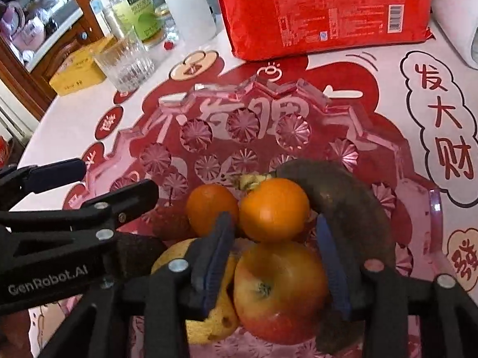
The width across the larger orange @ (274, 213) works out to 4 cm.
